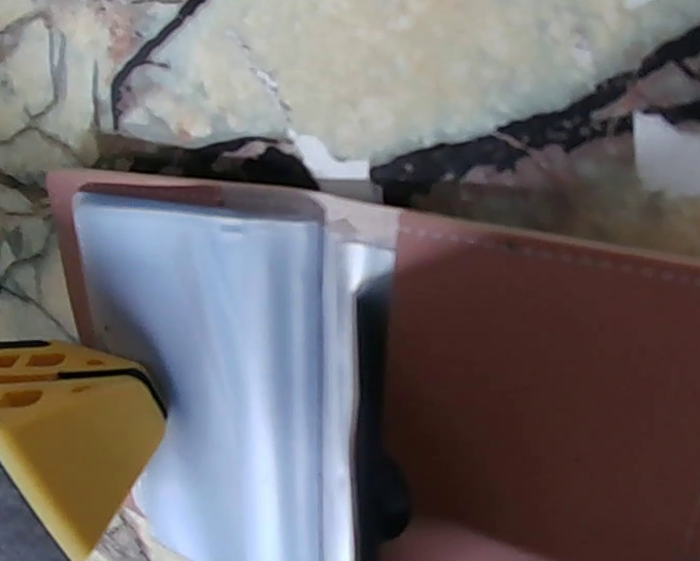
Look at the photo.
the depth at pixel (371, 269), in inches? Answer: Roughly 4.5in.
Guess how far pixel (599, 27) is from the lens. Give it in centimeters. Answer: Roughly 8.8cm.
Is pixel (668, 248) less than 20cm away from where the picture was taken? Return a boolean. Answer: True
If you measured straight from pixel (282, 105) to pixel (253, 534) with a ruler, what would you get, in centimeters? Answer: Roughly 9.2cm.
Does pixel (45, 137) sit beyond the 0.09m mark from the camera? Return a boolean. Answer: True
